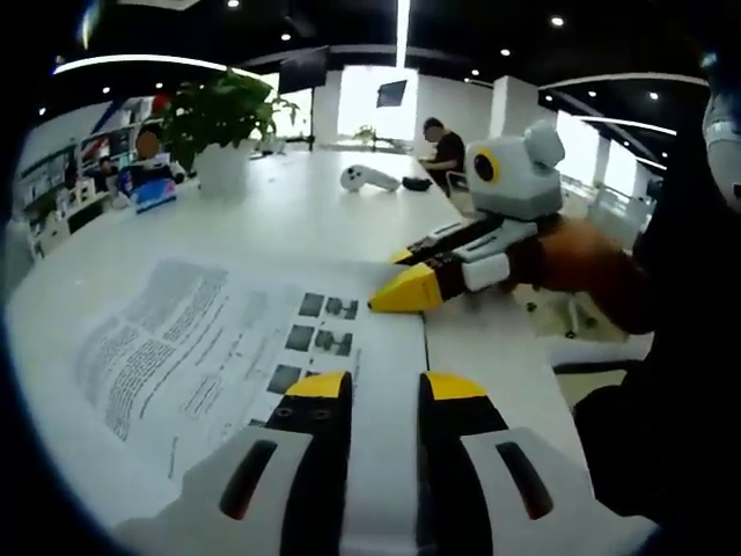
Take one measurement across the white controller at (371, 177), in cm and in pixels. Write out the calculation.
Actual size ≈ 11.7 cm
Endpoints: (340, 177), (393, 177)
Size in pixels = 393 − 340 = 53 px
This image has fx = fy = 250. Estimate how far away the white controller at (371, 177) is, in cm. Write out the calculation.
Depth = focal length × actual size / size in pixels = 250 × 11.7 / 53 = 55.2 cm
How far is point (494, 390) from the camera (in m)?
0.128
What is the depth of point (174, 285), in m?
0.164
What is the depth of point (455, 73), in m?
3.877
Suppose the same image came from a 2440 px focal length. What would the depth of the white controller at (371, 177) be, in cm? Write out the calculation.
Depth = focal length × actual size / size in pixels = 2440 × 11.7 / 53 = 538.6 cm
